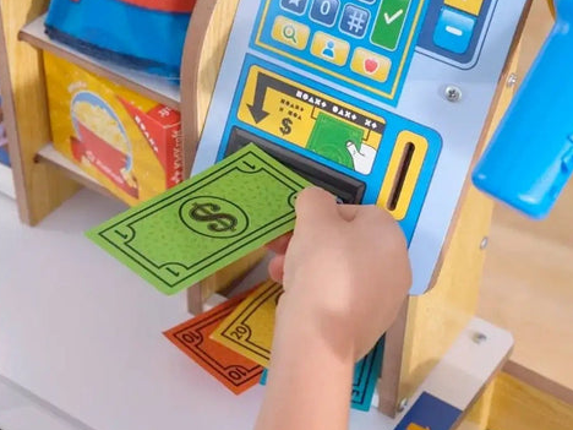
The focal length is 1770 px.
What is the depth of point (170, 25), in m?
0.901
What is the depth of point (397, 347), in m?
0.864
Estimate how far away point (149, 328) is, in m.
0.950
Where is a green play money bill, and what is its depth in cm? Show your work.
Pixel: (205, 221)
Edges: (116, 257), (303, 179)
Size in the image = √((303 − 116)² + (257 − 179)²) = 203 px
True size ≈ 9.5 cm
Depth = focal length × true size / size in the image = 1770 × 9.5 / 203 = 82.8 cm
